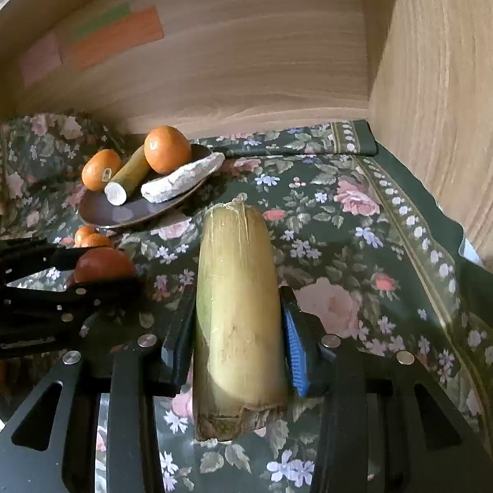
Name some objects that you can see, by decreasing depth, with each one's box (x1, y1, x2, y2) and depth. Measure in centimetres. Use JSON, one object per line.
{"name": "orange sticky note", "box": [69, 6, 164, 68], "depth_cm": 29.6}
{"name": "dark plate", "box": [78, 144, 212, 228], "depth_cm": 29.4}
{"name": "orange fruit", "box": [82, 149, 122, 191], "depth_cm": 29.1}
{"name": "orange fruit", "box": [144, 126, 192, 175], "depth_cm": 28.8}
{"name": "green cylindrical vegetable", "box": [104, 146, 150, 205], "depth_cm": 28.3}
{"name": "white elongated food", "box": [141, 153, 225, 203], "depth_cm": 26.5}
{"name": "green cylindrical vegetable", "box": [194, 202, 288, 441], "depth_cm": 6.9}

